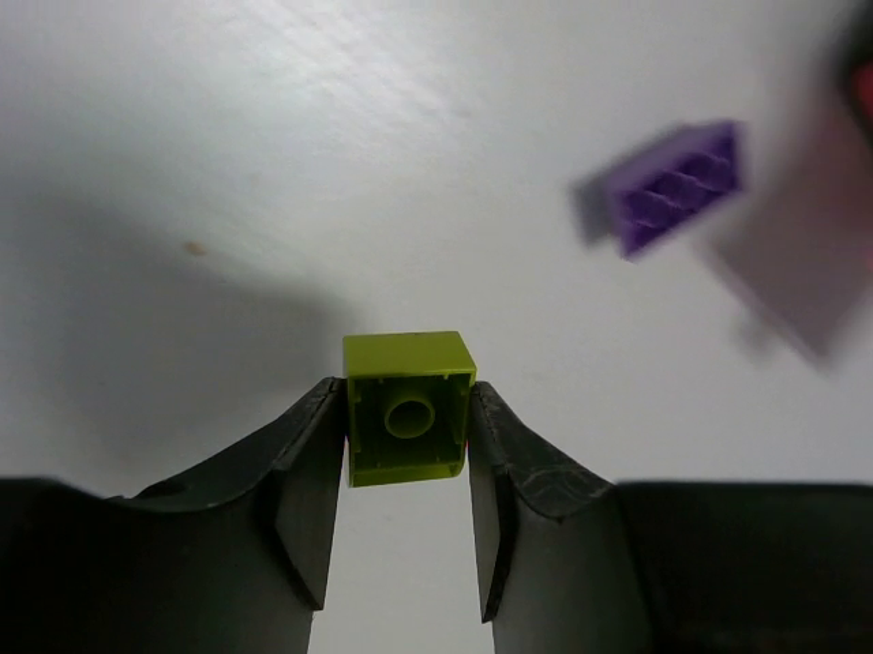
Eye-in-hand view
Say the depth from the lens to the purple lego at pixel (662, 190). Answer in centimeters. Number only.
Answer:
22
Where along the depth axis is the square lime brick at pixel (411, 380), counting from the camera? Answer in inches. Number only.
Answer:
5
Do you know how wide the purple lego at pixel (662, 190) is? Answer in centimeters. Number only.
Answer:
3
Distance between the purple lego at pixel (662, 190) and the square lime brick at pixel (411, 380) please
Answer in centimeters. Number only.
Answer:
15
